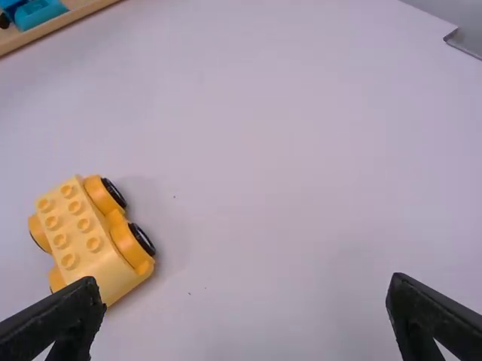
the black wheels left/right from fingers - Left by 6.6 cm.
